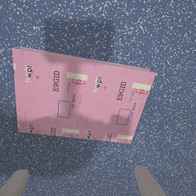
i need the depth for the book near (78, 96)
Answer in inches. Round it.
I'd say 8 inches.
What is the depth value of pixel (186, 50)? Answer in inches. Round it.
I'd estimate 8 inches.
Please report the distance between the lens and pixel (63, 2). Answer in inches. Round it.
It's about 7 inches away.
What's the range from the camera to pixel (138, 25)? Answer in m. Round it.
Looks like 0.18 meters.
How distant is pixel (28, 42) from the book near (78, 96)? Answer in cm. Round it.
Roughly 10 centimeters.
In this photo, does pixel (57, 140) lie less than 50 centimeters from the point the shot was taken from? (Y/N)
Y.
